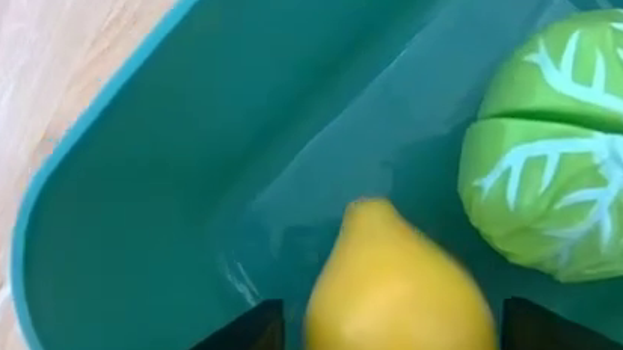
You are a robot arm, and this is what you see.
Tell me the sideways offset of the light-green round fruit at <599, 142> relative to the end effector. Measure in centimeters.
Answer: Right: 3.1 cm
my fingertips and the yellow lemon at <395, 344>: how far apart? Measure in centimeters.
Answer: 1.8 cm
